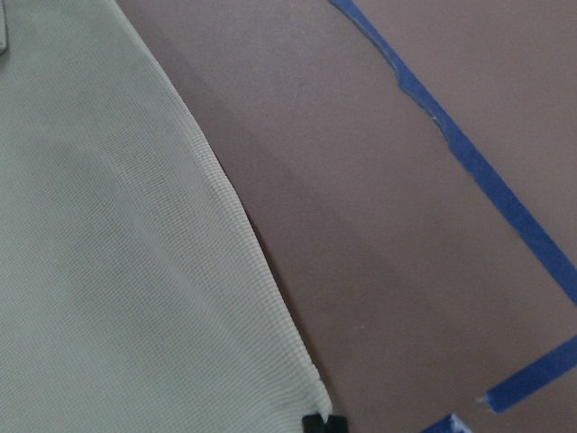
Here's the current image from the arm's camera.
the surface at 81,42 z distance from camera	10.1 in.
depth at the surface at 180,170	9.0 in.
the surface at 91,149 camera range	9.6 in.
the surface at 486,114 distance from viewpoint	7.8 in.
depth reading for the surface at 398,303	7.7 in.
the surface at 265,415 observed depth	7.5 in.
